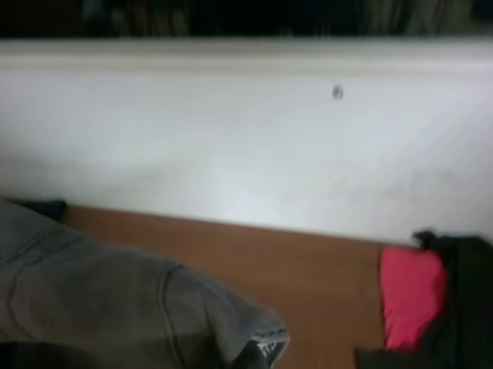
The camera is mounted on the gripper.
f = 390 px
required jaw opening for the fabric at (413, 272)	0.105 metres
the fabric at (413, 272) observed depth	0.740 metres
